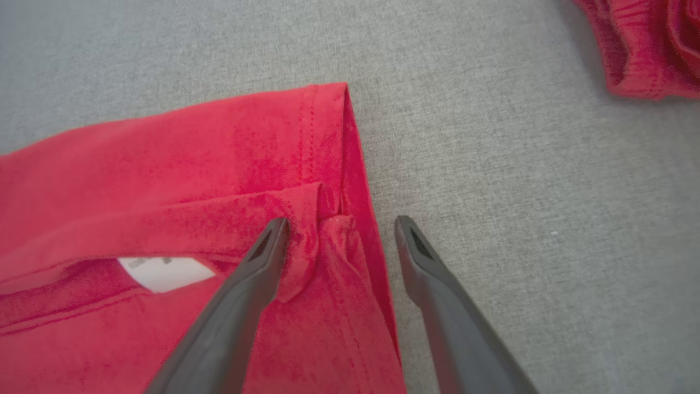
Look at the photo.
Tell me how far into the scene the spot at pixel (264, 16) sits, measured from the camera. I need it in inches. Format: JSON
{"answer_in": 6.0}
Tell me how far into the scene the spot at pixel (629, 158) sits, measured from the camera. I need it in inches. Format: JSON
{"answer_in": 4.3}
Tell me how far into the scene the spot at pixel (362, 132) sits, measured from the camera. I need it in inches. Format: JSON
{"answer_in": 4.9}
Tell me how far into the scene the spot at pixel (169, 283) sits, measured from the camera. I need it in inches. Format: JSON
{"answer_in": 4.3}
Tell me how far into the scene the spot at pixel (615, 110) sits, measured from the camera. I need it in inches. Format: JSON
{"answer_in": 4.6}
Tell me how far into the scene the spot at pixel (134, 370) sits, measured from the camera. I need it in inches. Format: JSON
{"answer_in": 4.2}
